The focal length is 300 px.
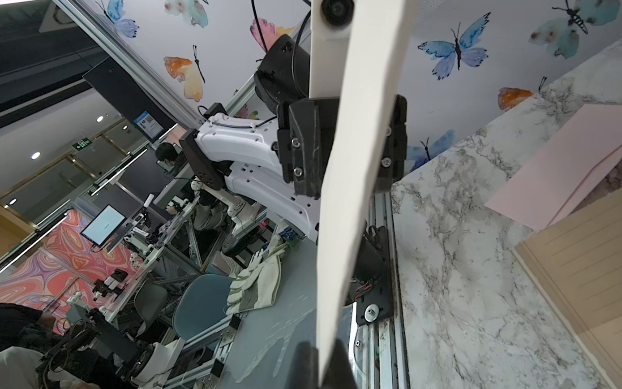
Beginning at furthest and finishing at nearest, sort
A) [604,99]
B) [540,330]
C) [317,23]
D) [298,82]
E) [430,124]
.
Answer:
[430,124] > [604,99] > [540,330] > [298,82] > [317,23]

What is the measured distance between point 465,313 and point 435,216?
199mm

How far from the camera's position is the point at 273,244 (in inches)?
37.56

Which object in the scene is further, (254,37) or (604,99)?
(254,37)

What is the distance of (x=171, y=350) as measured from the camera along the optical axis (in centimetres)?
93.7

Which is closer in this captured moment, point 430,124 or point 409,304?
point 409,304

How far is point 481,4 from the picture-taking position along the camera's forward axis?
1.951ft

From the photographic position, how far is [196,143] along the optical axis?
45.8cm

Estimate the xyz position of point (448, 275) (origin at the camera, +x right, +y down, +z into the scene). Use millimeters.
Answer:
(212, 116, 464)

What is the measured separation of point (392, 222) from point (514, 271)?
10.64 inches

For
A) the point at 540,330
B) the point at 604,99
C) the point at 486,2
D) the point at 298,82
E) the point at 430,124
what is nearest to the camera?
the point at 298,82

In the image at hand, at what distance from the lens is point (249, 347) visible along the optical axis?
72.0 cm

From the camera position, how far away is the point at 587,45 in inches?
23.52

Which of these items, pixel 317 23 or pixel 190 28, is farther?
pixel 190 28

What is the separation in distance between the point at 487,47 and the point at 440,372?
59.8 centimetres

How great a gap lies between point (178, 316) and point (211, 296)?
0.513ft

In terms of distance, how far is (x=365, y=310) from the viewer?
20.58 inches

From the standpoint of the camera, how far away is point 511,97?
26.52 inches

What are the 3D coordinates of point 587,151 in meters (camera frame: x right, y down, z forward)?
(0.396, -0.058, 0.429)

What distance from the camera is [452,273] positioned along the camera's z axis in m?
0.46

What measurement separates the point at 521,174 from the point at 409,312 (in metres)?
0.28

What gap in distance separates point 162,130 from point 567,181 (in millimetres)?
934

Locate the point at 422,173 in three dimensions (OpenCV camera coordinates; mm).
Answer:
(256, -45, 688)
